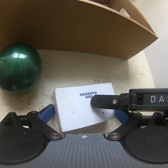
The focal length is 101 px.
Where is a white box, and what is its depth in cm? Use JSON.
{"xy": [81, 106], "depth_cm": 13.3}
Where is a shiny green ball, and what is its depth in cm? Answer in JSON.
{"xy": [17, 69], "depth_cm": 9.8}
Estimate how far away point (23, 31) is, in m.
0.119
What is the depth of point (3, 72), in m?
0.090
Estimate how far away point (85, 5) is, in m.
0.096
